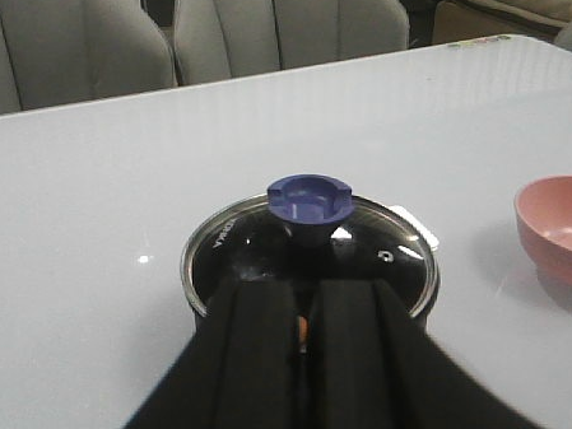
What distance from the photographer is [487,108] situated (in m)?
0.858

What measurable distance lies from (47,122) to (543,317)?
2.132ft

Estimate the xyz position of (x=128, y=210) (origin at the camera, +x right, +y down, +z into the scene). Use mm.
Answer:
(-163, -4, 651)

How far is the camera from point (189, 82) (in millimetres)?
1130

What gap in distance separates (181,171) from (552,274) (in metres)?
0.406

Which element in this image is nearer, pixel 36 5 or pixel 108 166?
pixel 108 166

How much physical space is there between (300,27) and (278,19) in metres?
0.047

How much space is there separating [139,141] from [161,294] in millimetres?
306

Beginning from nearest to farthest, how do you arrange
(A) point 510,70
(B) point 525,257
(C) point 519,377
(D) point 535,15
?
(C) point 519,377, (B) point 525,257, (A) point 510,70, (D) point 535,15

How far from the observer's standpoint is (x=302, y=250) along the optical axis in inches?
16.11

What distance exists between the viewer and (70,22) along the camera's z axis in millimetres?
1095

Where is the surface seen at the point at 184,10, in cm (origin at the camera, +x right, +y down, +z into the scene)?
(-18.6, -37.3, 113.1)

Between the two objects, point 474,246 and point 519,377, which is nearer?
point 519,377

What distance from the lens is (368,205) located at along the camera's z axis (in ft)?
1.582

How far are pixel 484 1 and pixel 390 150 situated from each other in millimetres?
1276

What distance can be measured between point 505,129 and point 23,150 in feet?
1.982

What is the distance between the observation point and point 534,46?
1.085 metres

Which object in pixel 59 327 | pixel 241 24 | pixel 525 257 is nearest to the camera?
pixel 59 327

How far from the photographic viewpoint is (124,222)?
0.632 meters

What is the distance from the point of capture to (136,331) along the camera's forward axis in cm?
50.2

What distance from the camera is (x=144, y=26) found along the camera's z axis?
3.574 feet

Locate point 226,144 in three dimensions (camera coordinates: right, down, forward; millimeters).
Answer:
(-75, -88, 778)

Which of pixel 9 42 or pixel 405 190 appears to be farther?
pixel 9 42
